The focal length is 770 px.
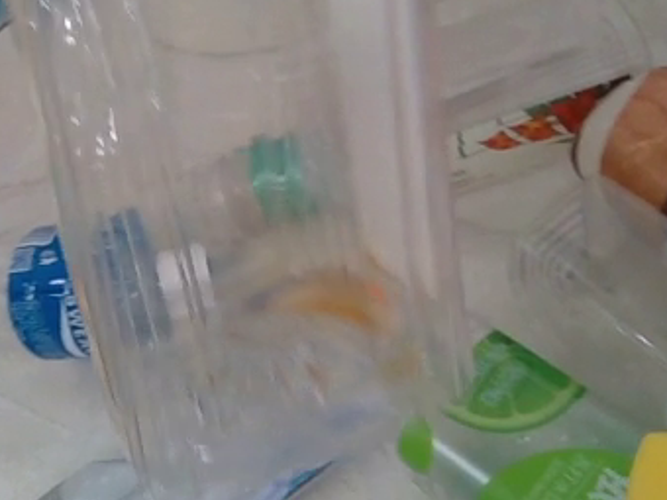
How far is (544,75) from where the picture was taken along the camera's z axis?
331 millimetres

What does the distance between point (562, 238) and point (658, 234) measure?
56 millimetres

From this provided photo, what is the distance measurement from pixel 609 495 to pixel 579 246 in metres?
0.135

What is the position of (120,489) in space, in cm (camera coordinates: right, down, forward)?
(-8.1, 9.1, 29.2)

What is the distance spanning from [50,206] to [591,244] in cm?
29.3

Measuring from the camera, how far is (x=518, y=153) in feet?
1.133

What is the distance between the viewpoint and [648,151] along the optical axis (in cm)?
29.8

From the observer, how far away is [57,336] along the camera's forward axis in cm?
33.0

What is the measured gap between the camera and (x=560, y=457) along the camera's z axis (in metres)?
0.245

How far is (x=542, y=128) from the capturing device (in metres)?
0.335

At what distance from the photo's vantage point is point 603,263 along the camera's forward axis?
339 millimetres

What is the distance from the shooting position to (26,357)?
1.256 feet

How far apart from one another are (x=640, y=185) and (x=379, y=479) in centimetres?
14.8

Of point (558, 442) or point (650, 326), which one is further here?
point (650, 326)

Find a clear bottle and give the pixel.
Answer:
(218, 108)

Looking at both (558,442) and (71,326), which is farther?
(71,326)

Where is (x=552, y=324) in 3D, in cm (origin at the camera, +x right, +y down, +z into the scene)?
(8.8, 3.0, 33.1)
